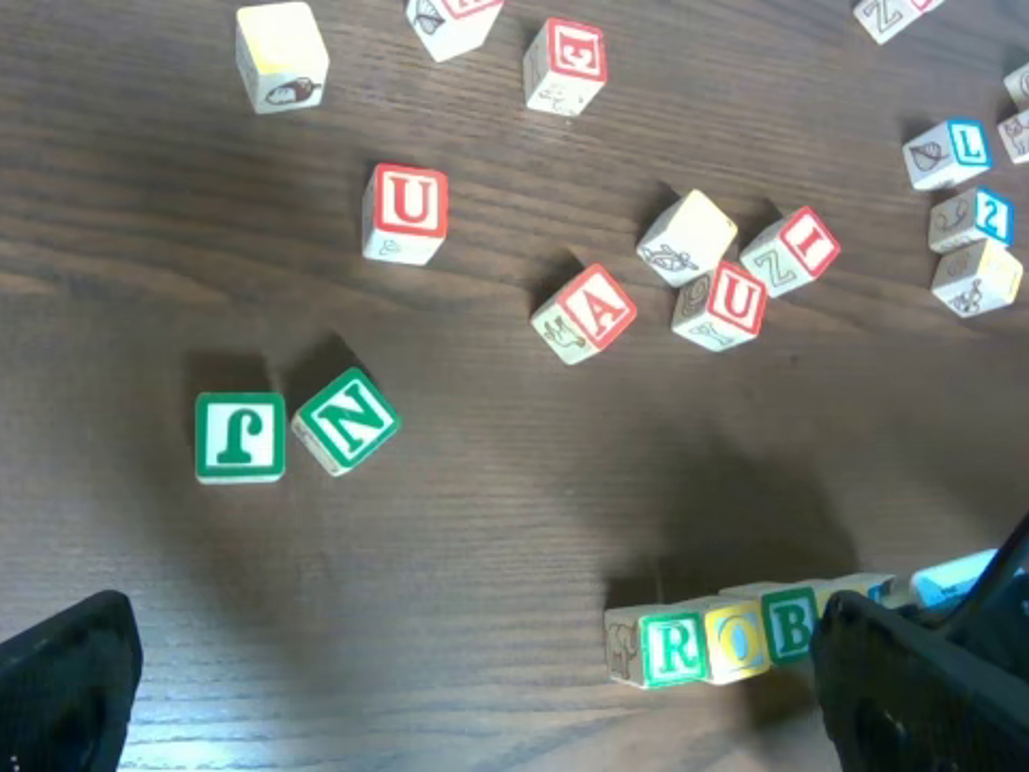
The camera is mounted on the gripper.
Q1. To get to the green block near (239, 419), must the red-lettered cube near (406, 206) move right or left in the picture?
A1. left

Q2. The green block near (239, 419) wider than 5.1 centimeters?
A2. no

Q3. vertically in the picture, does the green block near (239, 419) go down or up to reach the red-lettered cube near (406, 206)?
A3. up

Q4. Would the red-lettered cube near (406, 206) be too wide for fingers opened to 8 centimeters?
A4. no

